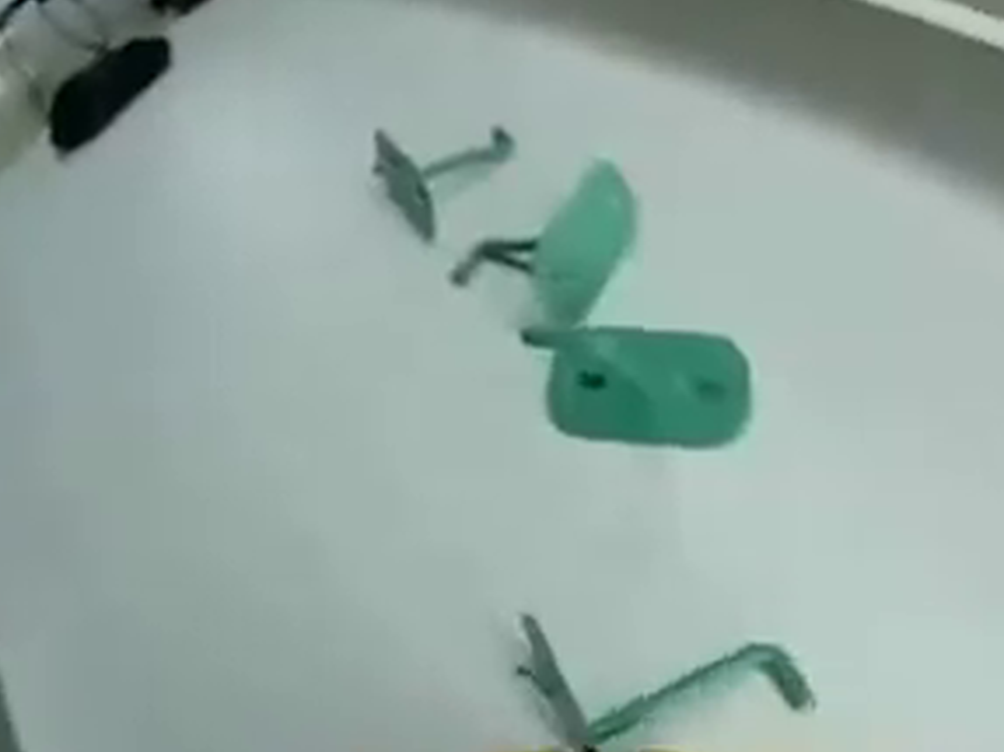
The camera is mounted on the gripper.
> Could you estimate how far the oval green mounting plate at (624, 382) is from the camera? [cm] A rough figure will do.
16 cm
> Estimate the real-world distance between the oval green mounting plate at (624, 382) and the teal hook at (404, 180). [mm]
106 mm
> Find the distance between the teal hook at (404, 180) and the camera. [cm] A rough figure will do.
21 cm
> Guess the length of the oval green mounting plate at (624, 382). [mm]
45 mm
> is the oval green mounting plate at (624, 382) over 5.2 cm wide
No
